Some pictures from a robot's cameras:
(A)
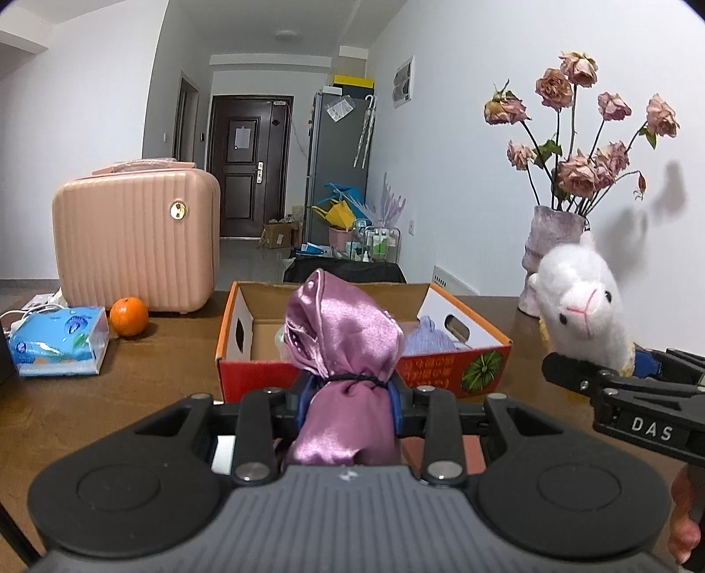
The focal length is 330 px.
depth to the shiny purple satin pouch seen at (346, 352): 13.0 centimetres
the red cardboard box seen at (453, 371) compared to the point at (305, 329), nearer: the point at (305, 329)
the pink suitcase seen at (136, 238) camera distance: 43.2 centimetres
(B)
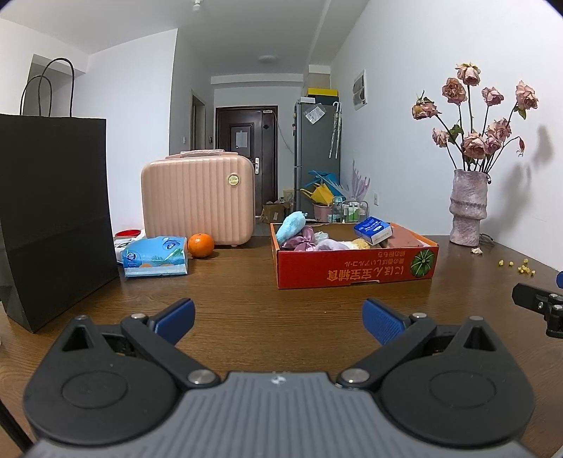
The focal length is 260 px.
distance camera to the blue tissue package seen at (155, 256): 47.9 centimetres
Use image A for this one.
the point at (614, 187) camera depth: 59.9 centimetres
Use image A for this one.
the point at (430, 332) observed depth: 43.1 centimetres
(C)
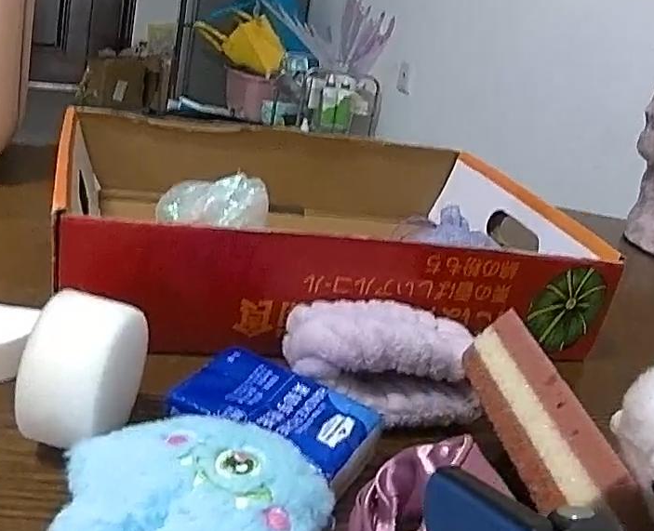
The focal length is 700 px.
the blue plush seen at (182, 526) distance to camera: 19.0 centimetres
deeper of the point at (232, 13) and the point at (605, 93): the point at (232, 13)
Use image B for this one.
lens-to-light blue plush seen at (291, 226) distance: 55.3 centimetres
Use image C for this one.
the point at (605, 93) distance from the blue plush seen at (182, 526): 119.8 centimetres
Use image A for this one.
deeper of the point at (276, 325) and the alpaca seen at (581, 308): the point at (276, 325)
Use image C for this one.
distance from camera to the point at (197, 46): 296.2 centimetres
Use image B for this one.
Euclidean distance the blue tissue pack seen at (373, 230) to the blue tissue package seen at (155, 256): 44.1 centimetres
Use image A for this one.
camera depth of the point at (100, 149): 195.6 centimetres
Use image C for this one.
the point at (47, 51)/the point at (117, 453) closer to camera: the point at (117, 453)
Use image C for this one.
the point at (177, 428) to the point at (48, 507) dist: 5.7 centimetres
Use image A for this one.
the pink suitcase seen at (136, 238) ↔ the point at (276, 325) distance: 26.8 centimetres
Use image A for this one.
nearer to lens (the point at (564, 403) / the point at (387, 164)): the point at (564, 403)
